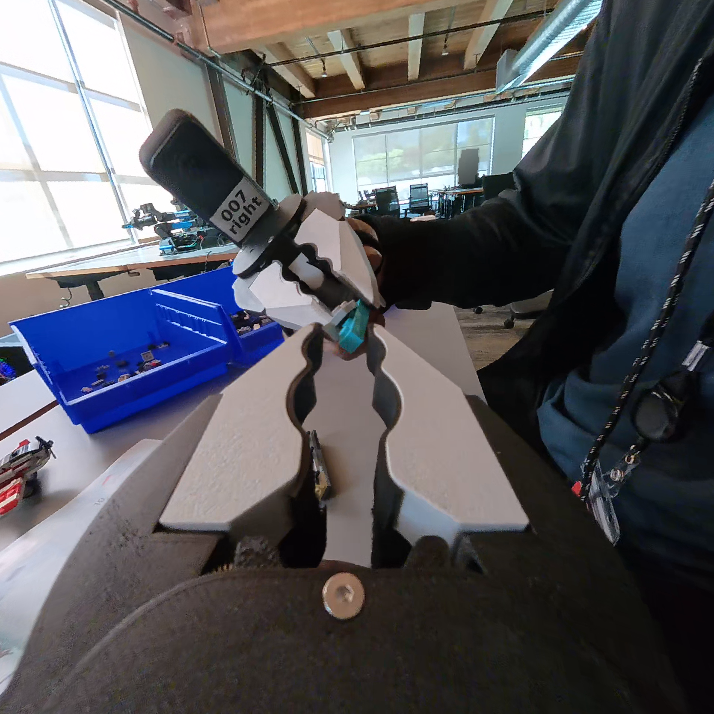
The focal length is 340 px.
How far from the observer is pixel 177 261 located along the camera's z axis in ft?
6.167

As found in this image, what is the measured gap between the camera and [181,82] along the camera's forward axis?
4270 millimetres

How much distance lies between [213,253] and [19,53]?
96.85 inches

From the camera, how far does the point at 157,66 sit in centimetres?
388.1

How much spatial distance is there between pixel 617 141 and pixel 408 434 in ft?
1.033

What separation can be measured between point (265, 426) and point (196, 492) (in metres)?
0.021

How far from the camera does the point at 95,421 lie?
0.392 metres

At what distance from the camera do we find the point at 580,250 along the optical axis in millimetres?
287

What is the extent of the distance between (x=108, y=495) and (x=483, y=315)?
282.0cm

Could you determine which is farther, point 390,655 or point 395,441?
point 395,441

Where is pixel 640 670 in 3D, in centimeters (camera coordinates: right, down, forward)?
(3.8, 4.2, 4.7)

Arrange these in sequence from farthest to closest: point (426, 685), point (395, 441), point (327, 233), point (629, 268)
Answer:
point (629, 268) > point (327, 233) > point (395, 441) > point (426, 685)

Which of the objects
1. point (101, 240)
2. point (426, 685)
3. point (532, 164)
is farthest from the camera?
point (101, 240)

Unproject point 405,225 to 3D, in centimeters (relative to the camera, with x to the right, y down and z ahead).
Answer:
(4.6, -12.8, 34.2)

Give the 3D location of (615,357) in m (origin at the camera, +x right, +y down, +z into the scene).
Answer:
(0.194, 0.001, 0.269)

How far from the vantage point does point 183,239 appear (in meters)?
2.304

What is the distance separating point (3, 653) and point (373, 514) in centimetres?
22.5

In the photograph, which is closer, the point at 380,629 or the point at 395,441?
the point at 380,629

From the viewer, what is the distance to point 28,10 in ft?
8.509

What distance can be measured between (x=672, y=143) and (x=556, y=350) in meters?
0.198

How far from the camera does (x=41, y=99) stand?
8.780 ft

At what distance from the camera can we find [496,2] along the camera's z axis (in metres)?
4.688
